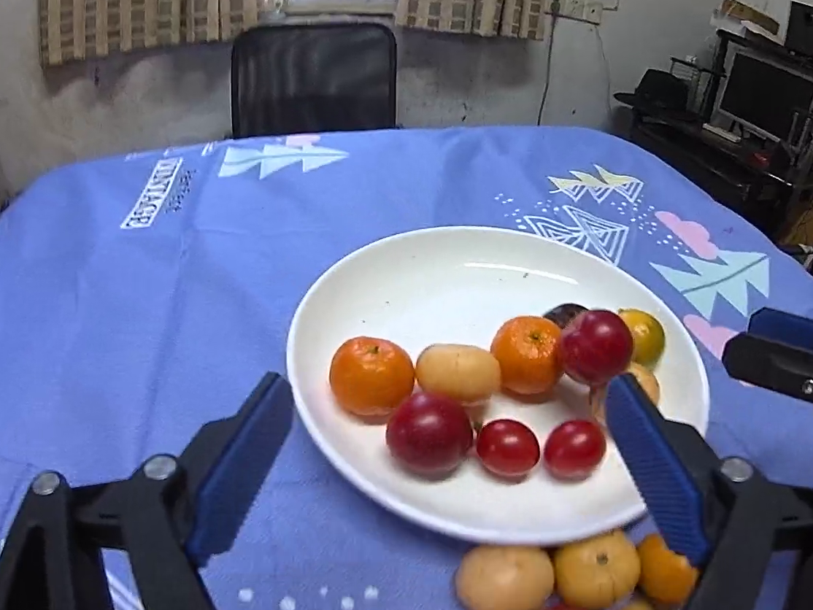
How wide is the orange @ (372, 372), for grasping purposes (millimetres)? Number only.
44
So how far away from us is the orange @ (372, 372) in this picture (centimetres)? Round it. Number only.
22
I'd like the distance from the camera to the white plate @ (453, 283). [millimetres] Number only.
341
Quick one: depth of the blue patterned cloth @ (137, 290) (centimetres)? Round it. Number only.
29
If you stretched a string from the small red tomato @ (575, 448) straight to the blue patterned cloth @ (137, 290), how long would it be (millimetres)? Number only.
328
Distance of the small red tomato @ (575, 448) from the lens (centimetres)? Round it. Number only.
20
